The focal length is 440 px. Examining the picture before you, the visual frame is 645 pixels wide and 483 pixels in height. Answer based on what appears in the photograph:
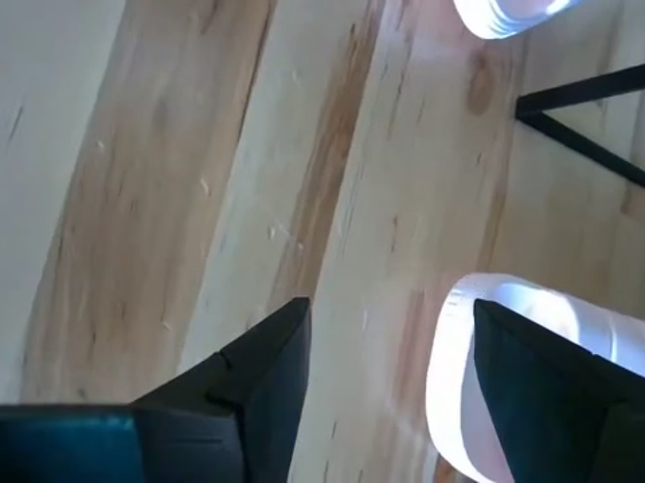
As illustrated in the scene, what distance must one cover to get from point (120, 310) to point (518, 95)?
21.6 centimetres

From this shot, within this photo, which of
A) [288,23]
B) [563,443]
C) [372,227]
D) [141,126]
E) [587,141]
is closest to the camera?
[563,443]

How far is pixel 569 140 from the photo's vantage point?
0.824 feet

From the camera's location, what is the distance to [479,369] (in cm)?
9.4

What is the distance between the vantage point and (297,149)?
16.5cm

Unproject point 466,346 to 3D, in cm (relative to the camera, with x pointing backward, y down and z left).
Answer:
(-18.9, 4.7, -6.5)

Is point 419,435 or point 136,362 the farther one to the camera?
point 419,435

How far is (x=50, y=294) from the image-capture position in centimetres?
12.9

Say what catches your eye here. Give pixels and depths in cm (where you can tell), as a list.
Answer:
- table (389,389): 19.0 cm
- shelf (449,389)

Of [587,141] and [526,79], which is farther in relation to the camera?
[587,141]

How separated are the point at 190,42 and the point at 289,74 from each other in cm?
3.6

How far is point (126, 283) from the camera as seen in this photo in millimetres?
139

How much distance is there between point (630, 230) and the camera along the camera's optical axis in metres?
0.294

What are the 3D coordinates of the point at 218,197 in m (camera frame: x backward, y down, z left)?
(-0.151, -0.015, 0.035)

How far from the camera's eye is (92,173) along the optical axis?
0.437 ft

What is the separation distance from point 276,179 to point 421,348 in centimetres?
10.3

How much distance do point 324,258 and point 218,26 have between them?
3.54 inches

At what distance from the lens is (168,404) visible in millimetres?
56
